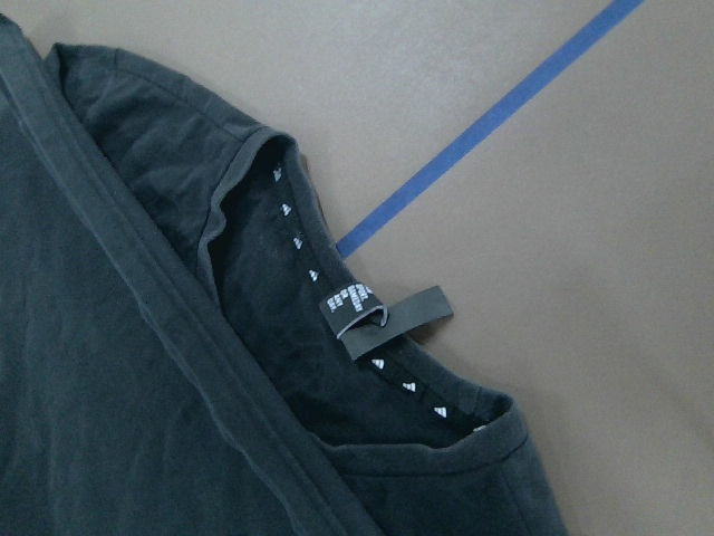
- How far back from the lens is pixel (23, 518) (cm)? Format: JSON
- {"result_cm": 31}
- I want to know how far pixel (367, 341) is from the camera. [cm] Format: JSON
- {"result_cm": 25}
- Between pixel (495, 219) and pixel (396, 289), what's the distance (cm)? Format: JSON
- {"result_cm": 6}
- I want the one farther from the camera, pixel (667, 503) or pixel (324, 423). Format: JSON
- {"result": "pixel (324, 423)"}
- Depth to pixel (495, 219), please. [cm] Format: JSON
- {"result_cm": 25}
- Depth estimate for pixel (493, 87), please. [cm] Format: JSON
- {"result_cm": 26}
